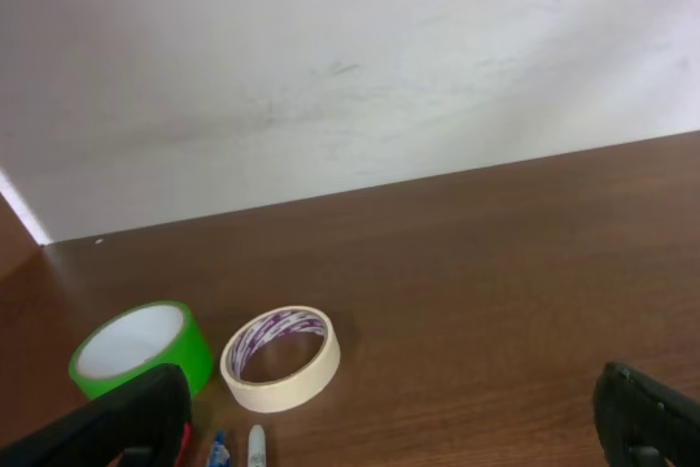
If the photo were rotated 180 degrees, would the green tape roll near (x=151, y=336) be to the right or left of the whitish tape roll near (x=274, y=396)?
Right.

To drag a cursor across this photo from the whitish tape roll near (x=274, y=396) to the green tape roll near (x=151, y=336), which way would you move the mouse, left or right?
Left.

